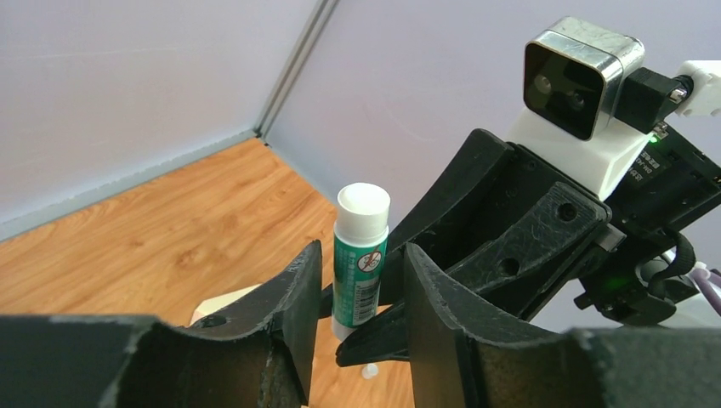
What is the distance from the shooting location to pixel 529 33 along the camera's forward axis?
0.65 metres

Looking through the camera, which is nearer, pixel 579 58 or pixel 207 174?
pixel 579 58

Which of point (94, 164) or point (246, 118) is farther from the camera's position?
point (246, 118)

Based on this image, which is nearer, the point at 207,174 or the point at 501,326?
the point at 501,326

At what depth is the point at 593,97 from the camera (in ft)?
0.49

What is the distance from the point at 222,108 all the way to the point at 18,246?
402mm

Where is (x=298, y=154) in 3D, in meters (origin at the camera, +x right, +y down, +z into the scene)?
(-0.175, -0.136, 0.942)

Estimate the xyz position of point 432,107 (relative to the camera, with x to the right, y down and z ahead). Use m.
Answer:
(0.137, -0.210, 0.771)

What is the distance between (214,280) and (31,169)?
27.4cm

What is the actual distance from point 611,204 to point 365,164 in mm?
699

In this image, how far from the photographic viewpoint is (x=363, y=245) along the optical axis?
0.13 meters

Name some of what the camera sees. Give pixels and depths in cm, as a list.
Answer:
- glue stick (360, 263): 13.6 cm

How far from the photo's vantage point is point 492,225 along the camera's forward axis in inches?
7.29

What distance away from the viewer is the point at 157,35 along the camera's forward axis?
0.47 metres

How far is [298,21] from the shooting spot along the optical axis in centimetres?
74.3

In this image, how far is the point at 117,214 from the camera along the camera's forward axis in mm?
557

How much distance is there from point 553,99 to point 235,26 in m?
0.57

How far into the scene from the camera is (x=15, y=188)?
45.9 cm
